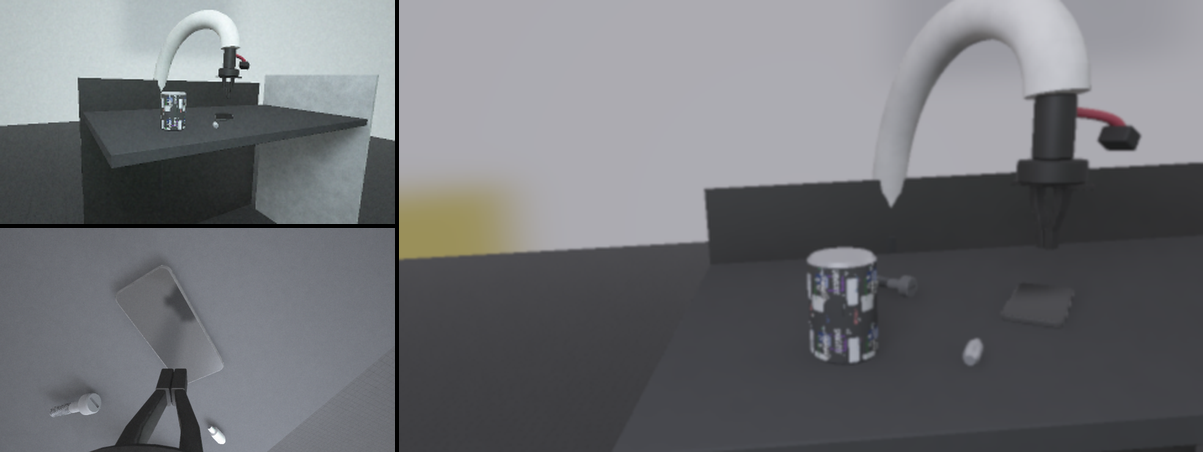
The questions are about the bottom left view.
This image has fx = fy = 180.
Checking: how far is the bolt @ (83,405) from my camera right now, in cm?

about 25.1 centimetres

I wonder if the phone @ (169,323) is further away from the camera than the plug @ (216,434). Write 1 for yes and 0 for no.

0

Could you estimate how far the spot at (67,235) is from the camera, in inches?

about 7.0 inches

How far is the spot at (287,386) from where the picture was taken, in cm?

about 26.3 centimetres

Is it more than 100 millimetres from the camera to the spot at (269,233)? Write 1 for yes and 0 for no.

1

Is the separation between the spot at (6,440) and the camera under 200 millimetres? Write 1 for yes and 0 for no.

0

